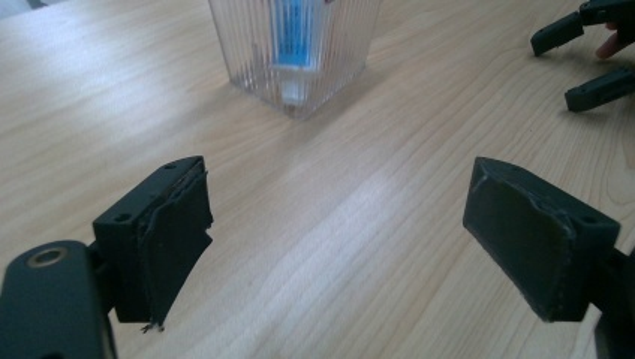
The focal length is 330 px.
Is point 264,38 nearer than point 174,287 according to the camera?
No

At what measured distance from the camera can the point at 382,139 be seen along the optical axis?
24.4cm

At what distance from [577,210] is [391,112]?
0.664 ft

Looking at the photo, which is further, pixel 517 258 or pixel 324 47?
pixel 324 47

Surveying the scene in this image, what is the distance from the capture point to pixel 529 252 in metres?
0.074

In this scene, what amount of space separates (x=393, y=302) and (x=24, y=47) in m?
0.374

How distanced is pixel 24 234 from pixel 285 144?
16.6 cm

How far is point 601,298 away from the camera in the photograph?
64 mm

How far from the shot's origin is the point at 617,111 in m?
0.277

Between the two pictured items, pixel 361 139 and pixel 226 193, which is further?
pixel 361 139

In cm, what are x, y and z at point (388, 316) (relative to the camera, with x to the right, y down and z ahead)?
(3.9, 7.3, 17.1)

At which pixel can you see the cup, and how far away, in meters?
[295, 51], 0.208 meters

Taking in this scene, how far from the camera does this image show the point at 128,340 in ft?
0.522

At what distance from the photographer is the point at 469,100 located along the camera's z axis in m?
0.275

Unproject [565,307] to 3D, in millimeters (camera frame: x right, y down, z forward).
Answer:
(53, 27, 68)

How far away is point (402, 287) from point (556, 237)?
123 millimetres

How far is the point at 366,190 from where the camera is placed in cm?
21.7

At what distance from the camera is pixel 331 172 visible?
0.224 metres
